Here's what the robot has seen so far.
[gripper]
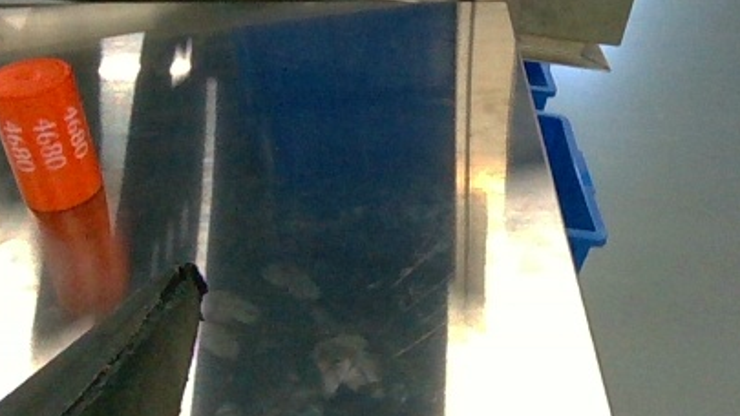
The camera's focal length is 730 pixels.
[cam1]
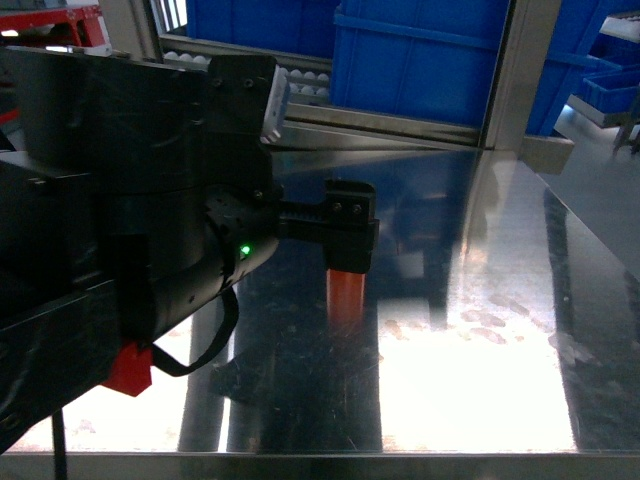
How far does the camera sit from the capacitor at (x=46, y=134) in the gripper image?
16.6 inches.
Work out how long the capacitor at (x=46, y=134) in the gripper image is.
3.7 inches.
